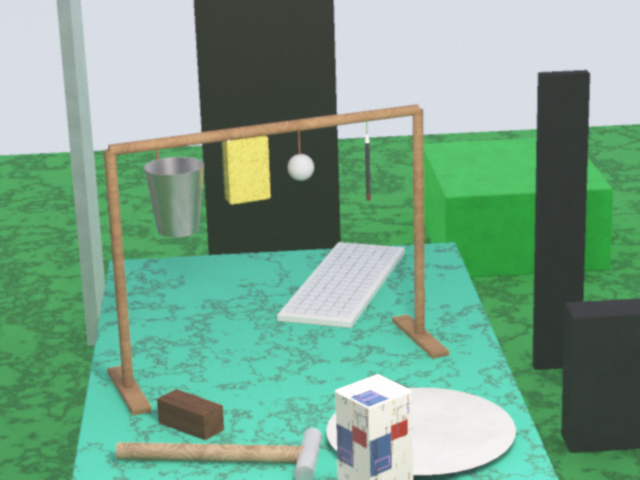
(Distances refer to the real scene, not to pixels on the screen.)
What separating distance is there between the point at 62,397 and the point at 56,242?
1316mm

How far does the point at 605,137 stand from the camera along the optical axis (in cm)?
662.2

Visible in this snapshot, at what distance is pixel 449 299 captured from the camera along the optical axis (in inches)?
104.46

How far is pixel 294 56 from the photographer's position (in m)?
4.04

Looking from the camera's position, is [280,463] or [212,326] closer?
[280,463]

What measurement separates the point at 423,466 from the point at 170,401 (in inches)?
15.41

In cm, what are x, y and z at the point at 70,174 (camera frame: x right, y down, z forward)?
(-103.4, -27.1, 636.0)

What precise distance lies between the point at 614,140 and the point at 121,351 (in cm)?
457.9

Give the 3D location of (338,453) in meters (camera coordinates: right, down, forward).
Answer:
(0.023, 0.265, 1.908)

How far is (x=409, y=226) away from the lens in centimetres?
563.1

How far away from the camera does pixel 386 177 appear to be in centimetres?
618.9

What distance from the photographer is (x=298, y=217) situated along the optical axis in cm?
420.0

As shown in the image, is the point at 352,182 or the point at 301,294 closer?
the point at 301,294

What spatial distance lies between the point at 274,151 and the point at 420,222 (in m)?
1.75

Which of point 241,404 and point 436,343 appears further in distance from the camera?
point 436,343

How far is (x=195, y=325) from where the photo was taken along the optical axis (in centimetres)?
258.1

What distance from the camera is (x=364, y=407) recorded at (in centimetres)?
184.0
